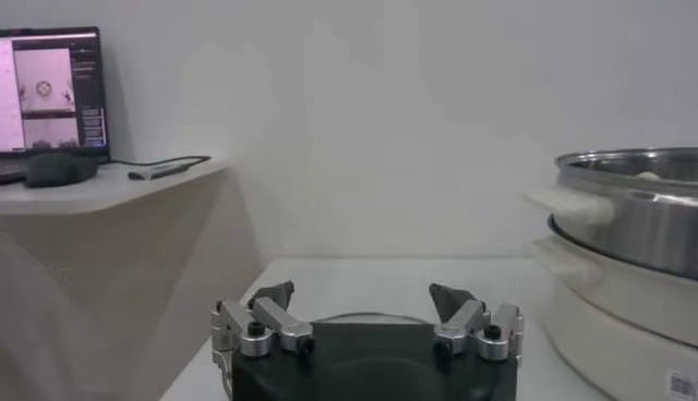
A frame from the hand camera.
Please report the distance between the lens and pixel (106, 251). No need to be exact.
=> 79 cm
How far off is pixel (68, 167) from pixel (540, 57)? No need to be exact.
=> 75 cm
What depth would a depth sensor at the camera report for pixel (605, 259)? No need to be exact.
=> 33 cm
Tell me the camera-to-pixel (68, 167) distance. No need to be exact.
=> 49 cm
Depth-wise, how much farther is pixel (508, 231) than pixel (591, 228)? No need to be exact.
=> 33 cm
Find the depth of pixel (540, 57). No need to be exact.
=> 61 cm
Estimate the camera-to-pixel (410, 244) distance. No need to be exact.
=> 70 cm
